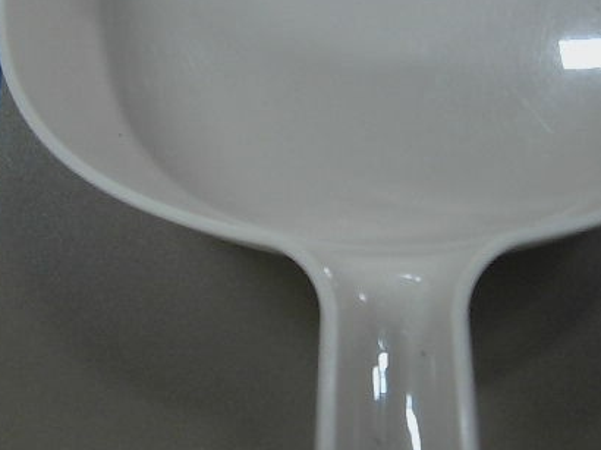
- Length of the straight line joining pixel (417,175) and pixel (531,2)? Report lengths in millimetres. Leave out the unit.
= 70
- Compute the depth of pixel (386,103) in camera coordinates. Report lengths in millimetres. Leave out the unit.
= 217
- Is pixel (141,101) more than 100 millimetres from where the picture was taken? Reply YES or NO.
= YES
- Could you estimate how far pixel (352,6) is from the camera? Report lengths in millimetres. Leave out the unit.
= 226
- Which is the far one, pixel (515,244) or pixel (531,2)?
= pixel (531,2)
